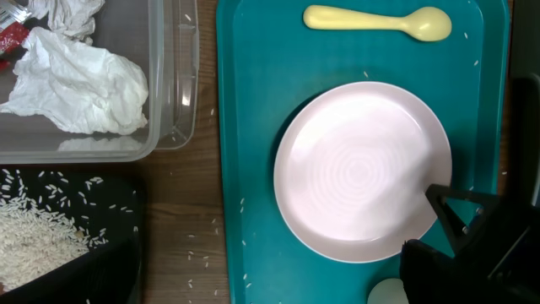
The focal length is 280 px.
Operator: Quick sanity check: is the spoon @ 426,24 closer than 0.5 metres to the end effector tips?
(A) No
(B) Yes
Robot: B
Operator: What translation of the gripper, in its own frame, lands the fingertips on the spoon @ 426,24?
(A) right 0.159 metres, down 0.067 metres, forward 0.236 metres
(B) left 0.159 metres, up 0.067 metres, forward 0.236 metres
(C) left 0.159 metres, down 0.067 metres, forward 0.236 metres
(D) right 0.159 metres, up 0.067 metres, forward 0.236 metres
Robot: D
